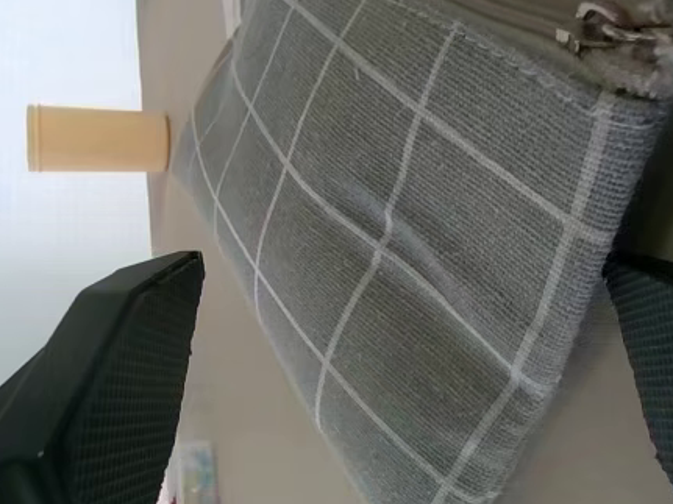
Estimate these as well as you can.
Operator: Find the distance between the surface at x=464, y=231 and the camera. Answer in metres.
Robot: 0.109 metres.
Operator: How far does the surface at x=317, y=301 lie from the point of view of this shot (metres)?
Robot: 0.158 metres.
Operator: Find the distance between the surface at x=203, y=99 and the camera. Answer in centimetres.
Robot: 23.6 centimetres.
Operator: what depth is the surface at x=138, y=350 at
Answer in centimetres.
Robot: 7.2 centimetres.
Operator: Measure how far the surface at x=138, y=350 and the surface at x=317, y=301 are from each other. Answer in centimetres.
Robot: 8.7 centimetres.
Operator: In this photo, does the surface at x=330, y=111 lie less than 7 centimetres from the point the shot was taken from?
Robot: No.
